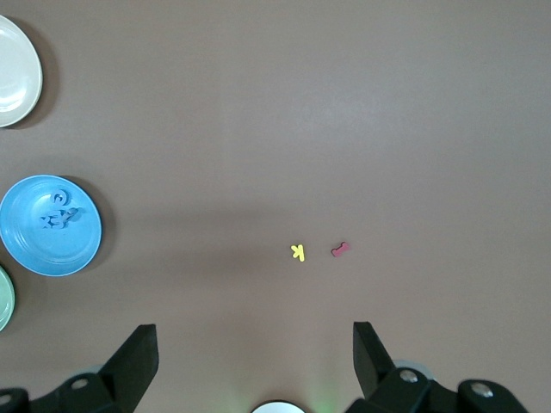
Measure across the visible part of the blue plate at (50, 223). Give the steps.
Actual span ≈ 19.7 cm
Edge pixels: (50, 175), (50, 275)
Span in the image = 275 - 175 = 100 px
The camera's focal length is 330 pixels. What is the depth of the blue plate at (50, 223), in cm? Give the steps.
Distance = focal length · actual span / span in the image = 330 · 19.7 / 100 = 65.0 cm
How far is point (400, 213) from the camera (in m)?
0.637
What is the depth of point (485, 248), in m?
0.645
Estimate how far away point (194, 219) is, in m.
0.648
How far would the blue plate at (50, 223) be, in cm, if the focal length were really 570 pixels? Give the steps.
Distance = focal length · actual span / span in the image = 570 · 19.7 / 100 = 112.3 cm
